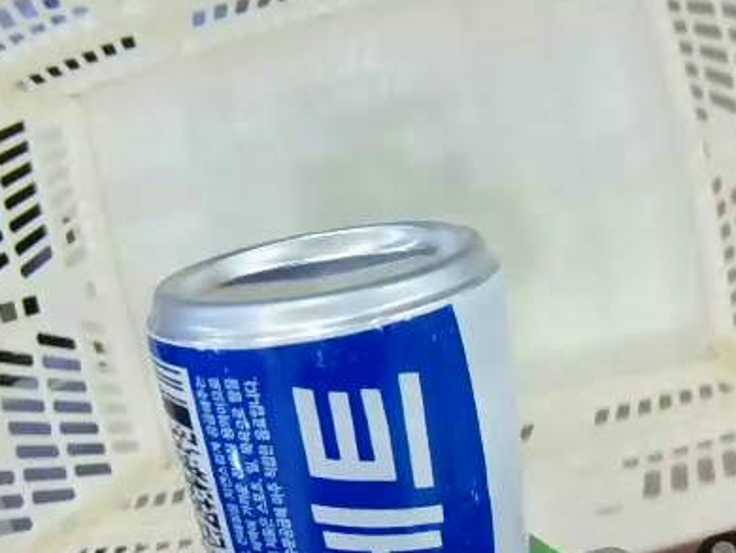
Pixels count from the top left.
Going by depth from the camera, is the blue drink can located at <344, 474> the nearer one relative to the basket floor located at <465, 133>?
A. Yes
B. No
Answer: A
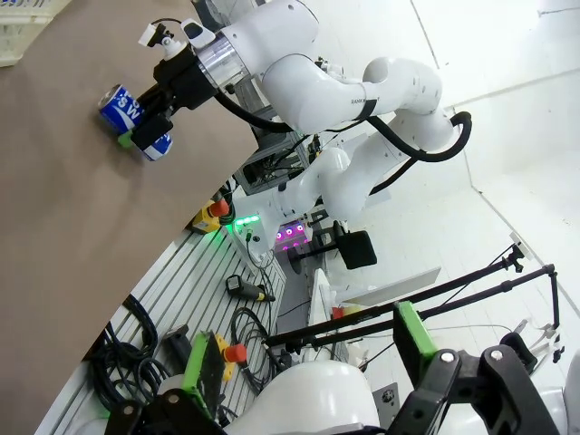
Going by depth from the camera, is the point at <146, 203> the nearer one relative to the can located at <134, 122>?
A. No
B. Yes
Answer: A
